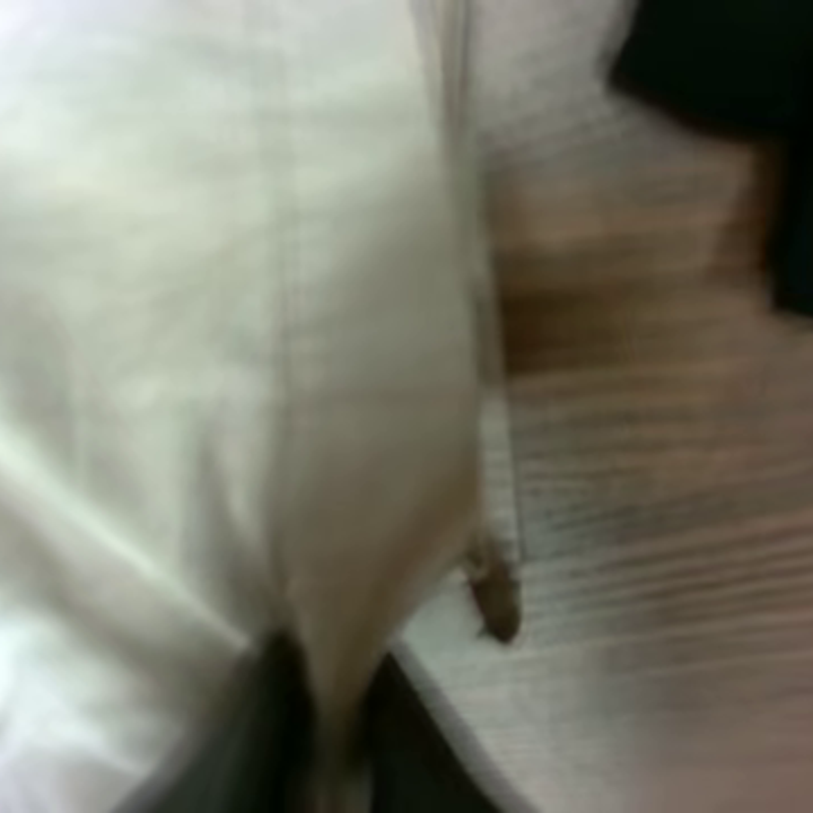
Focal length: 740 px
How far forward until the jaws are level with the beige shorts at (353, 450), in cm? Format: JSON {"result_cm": 7.4}
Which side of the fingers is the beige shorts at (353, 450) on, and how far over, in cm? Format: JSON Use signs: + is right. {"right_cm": 0.6}
